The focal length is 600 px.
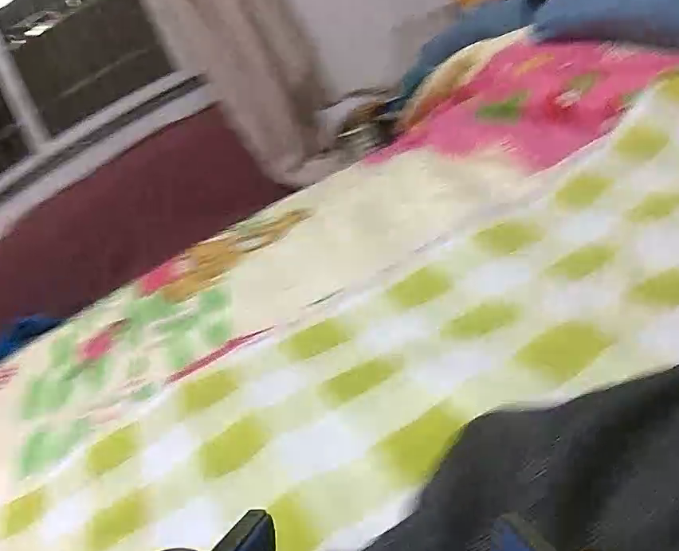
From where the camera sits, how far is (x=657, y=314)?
1.195 ft

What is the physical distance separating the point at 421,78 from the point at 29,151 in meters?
1.577

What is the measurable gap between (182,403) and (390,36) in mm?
2040

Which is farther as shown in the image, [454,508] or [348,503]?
[348,503]

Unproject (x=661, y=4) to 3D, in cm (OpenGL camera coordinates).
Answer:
(41.1, 38.5, -65.8)

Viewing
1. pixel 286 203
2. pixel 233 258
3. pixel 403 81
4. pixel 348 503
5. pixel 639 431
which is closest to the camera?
pixel 639 431

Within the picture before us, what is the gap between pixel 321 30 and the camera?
2201 millimetres

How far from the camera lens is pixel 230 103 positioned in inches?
78.89

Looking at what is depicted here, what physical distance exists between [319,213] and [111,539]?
618 millimetres

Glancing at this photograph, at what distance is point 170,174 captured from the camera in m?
2.000

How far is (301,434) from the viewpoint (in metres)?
0.402

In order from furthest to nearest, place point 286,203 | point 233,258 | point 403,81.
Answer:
point 403,81
point 286,203
point 233,258

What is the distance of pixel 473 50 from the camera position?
3.715ft

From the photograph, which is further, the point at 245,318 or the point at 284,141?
the point at 284,141

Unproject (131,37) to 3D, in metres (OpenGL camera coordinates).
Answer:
(-0.822, 0.973, -2.149)

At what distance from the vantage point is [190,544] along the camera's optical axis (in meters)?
0.341

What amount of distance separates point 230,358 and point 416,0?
1.896 m

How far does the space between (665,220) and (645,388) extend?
0.296 metres

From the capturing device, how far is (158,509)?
390 mm

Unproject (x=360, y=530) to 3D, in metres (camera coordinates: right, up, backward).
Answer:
(0.010, -0.134, -0.294)

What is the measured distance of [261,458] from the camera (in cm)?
39.5

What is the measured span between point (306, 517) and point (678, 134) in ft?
1.915

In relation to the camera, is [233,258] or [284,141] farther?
[284,141]
